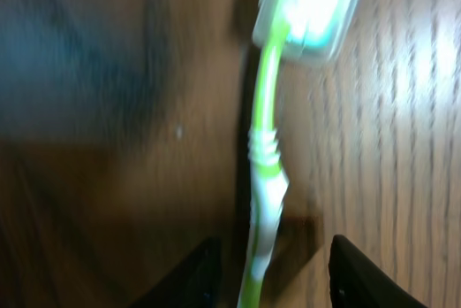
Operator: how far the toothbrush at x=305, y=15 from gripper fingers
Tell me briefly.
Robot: About 0.072 metres from the toothbrush at x=305, y=15.
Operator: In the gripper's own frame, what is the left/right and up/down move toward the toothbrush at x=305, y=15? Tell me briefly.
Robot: Move the gripper 0.010 metres right and 0.071 metres up.
